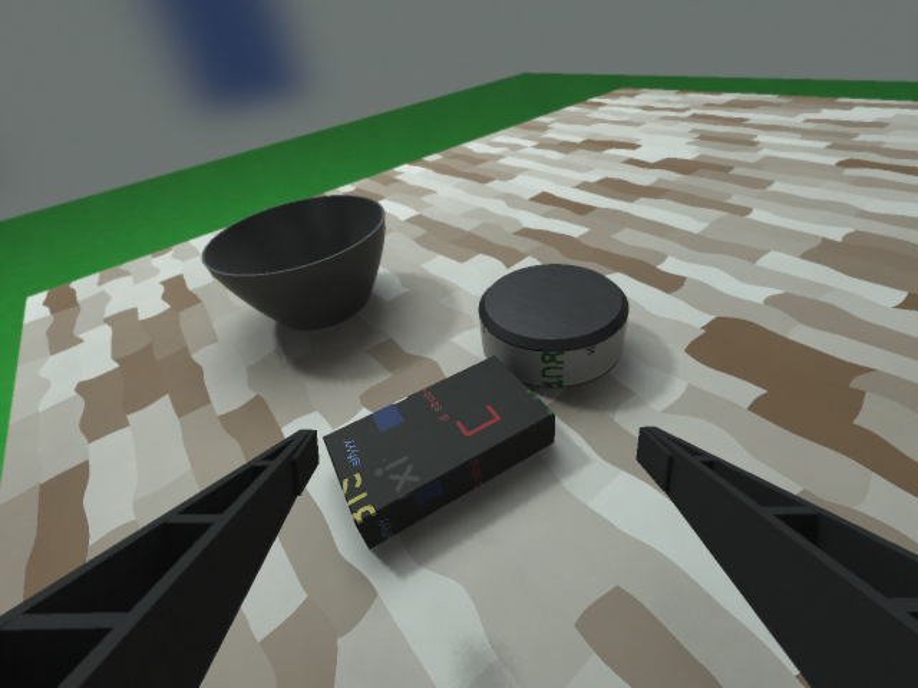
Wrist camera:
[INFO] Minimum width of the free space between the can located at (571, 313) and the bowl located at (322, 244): 0.082 m
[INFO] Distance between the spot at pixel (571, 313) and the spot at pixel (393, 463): 0.122 m
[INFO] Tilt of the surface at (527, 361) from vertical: 0°
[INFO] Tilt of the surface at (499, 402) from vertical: 90°
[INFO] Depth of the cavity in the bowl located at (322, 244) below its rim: 0.059 m
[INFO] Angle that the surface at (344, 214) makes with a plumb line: 18°
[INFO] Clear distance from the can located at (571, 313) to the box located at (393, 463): 0.004 m
